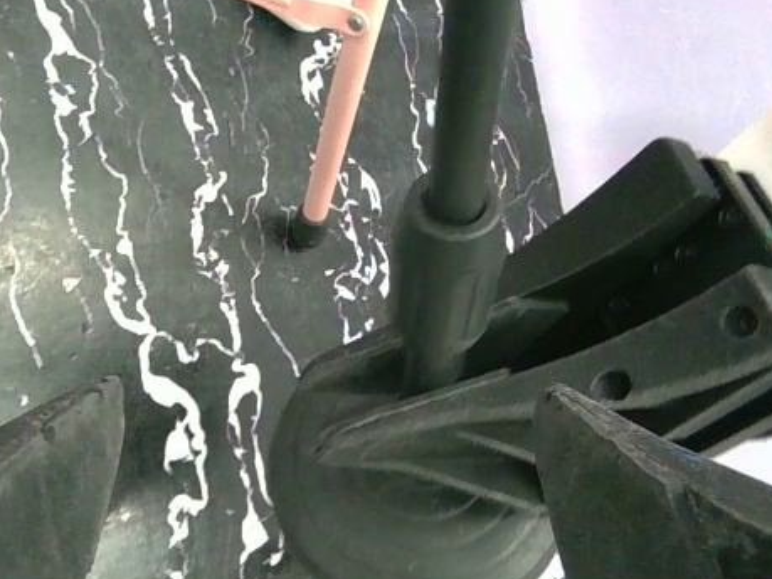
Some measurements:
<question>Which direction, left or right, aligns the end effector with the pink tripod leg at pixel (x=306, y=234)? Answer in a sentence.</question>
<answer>The answer is left.</answer>
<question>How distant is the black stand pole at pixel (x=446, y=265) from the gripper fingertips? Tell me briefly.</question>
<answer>About 0.037 meters straight-line.</answer>
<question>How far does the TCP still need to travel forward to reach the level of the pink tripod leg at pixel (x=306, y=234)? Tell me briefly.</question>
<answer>Close to 0.201 meters.</answer>
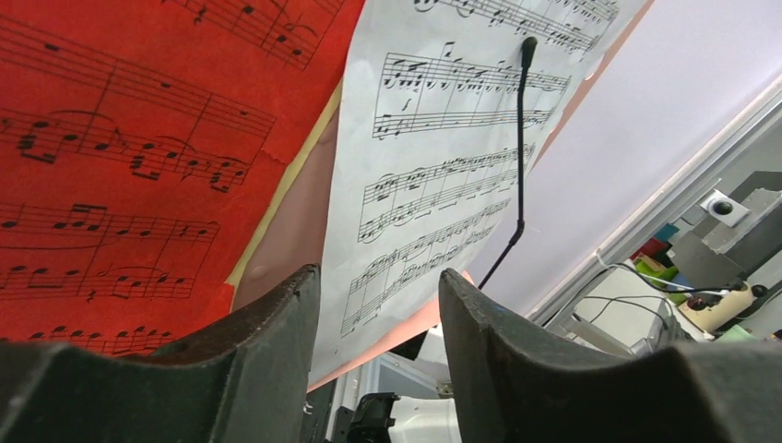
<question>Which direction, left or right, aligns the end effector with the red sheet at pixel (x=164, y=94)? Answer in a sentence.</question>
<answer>The answer is left.</answer>
